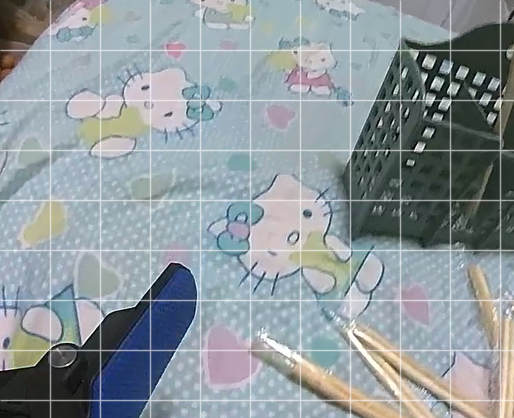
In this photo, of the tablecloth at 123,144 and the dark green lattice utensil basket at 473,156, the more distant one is the tablecloth.
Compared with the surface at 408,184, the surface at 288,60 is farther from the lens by 6.6 inches.
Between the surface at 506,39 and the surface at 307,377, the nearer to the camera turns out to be the surface at 307,377.
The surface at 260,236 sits 10.7 inches from the camera.
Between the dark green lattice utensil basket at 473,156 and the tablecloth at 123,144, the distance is 9.4 inches.
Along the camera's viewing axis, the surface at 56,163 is 10.6 inches out.
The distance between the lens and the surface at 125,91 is 13.1 inches.
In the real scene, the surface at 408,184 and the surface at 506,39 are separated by 5.1 inches, point to point.
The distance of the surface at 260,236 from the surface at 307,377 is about 3.8 inches.
